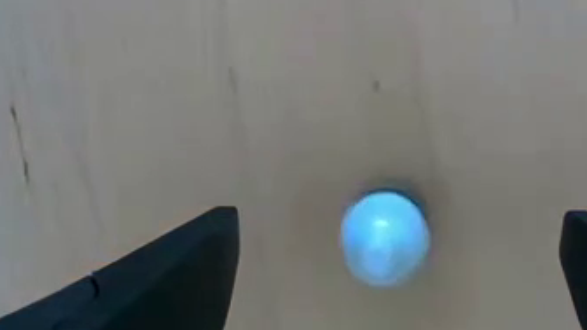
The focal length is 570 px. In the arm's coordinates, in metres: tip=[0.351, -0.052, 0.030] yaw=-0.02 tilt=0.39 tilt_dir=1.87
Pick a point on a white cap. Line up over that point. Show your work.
White cap: pixel (385, 240)
Where the gripper would land: (398, 233)
Offset right in the picture ≈ -0.002 m
Offset up in the picture ≈ 0.000 m
Picture right, in the arm's axes = (cos(yaw), sin(yaw)) = (cos(-0.02), sin(-0.02)) = (1.000, -0.020)
Picture up, in the arm's axes = (-sin(yaw), cos(yaw)) = (0.020, 1.000)
Move = offset right · picture right + offset up · picture up = -0.002 · (1.000, -0.020) + 0.000 · (0.020, 1.000) = (-0.002, 0.000) m
Target = tip + move = (0.351, -0.052) + (-0.002, 0.000) = (0.349, -0.052) m
Length of the move = √((-0.002)² + 0.000²) = 0.002 m
Lined up before the move (within 0.02 m)? 0.002 < 0.02, so yes
